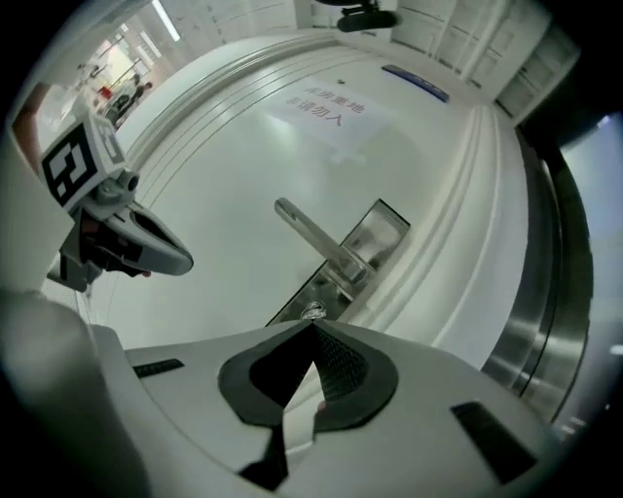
- Who is nearer to the camera, the handle at (317, 238) or the small key at (313, 312)?
- the handle
